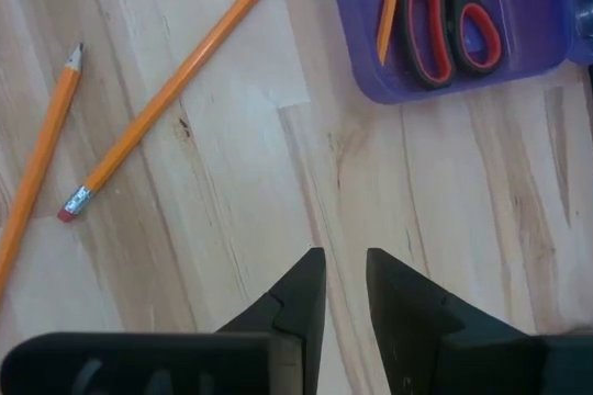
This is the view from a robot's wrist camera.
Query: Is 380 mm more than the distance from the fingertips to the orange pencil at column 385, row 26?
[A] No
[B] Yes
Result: [B] Yes
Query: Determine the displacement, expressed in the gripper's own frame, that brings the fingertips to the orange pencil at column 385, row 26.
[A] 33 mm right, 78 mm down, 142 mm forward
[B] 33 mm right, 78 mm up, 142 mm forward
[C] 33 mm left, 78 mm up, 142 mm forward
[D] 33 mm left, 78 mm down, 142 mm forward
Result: [B] 33 mm right, 78 mm up, 142 mm forward
